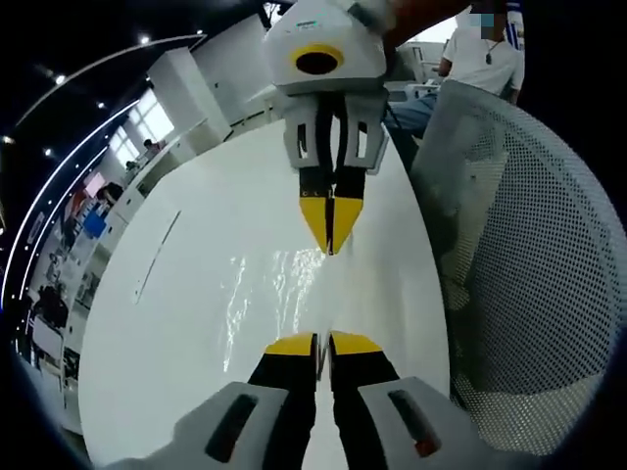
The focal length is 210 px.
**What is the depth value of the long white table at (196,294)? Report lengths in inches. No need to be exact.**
12

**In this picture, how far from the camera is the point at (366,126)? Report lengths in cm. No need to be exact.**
14

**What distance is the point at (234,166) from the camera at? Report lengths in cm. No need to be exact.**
56

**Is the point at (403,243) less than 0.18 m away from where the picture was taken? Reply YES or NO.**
NO

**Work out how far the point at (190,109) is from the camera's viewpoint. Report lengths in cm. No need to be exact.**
286

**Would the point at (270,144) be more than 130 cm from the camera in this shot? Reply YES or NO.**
NO

